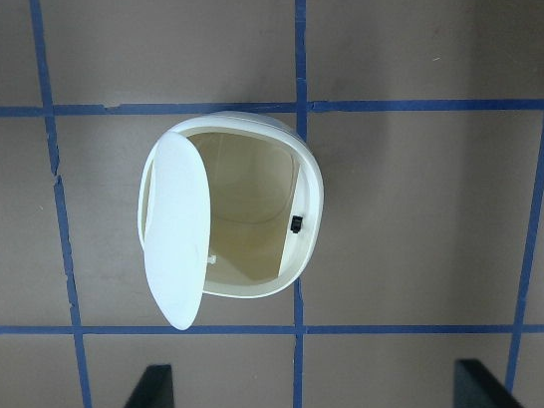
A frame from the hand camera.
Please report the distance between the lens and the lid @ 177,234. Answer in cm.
Around 27.6 cm
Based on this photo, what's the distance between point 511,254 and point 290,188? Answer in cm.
Around 24.4 cm
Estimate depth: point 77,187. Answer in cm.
Around 46.9 cm
